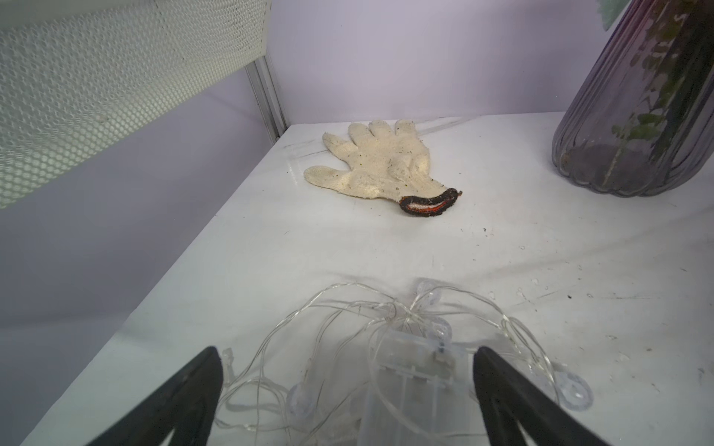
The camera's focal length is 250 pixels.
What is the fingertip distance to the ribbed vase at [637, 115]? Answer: That's about 0.268m.
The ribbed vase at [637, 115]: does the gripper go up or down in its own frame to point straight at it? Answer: Go up.
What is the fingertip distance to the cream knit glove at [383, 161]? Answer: That's about 0.252m.
